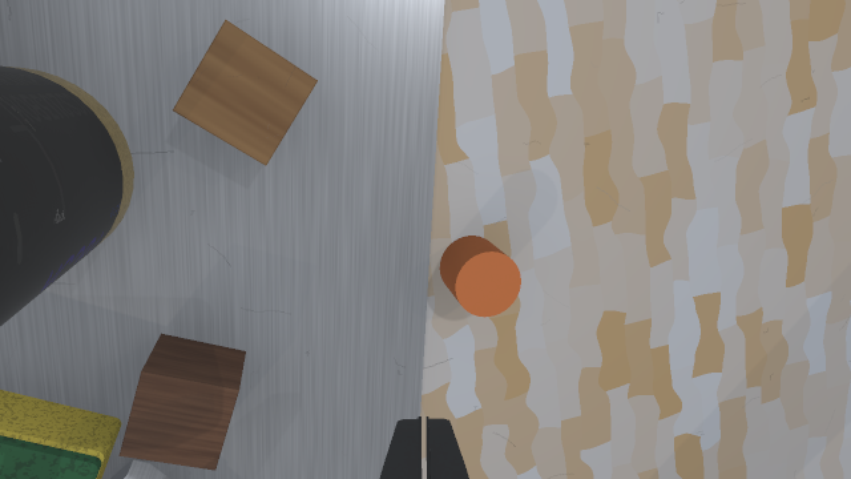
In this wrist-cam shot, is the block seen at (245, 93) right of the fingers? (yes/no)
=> no
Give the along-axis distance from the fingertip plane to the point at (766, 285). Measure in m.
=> 0.158
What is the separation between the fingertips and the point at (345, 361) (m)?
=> 0.127
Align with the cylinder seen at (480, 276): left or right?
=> right
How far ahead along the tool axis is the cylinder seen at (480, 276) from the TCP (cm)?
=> 10.2
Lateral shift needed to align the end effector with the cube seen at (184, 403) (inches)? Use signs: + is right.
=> -3.3
